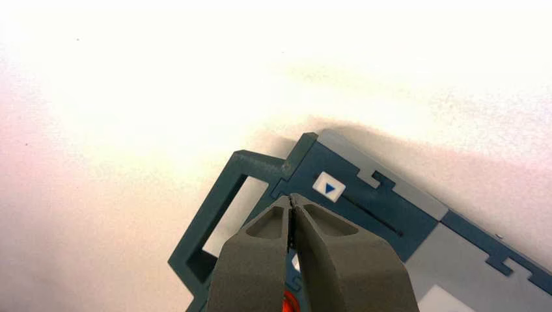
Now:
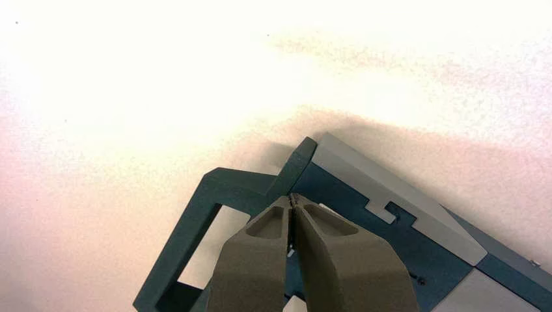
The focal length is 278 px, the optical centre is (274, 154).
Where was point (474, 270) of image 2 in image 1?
[440, 224]
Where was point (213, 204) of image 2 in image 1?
[240, 175]
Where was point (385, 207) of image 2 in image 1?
[372, 175]
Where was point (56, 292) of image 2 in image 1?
[81, 275]
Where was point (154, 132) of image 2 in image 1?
[182, 129]
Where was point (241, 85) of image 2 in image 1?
[257, 91]
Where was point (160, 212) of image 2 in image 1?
[183, 199]
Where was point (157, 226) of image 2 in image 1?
[179, 212]
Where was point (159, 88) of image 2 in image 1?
[189, 93]
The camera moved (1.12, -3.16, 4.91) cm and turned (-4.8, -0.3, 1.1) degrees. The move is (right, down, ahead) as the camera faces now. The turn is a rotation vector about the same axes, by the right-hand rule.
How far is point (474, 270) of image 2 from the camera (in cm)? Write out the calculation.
Match in image 1: (440, 224)
Lens distortion: small
With the camera's turn undone = (440, 224) rotated by (4.8, 0.3, -1.1) degrees = (440, 197)
Disparity in y = 197 − 270 = -73 px
Pixels from centre = 197 − 154 = 43 px
Depth = (focal length × move down − pixels from centre × move ahead) / disparity = (278 × (-3.16) − 43 × 4.91) / (-73) = (-878.48 − 211.13) / (-73) = -1089.61 / (-73) = 14.9 cm
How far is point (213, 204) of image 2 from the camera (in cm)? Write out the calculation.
Match in image 1: (240, 175)
Lens distortion: small
With the camera's turn undone = (240, 175) rotated by (4.8, 0.3, -1.1) degrees = (242, 152)
Disparity in y = 152 − 204 = -52 px
Pixels from centre = 152 − 154 = -2 px
Depth = (focal length × move down − pixels from centre × move ahead) / disparity = (278 × (-3.16) − (-2) × 4.91) / (-52) = (-878.48 − (-9.82)) / (-52) = -868.66 / (-52) = 16.7 cm
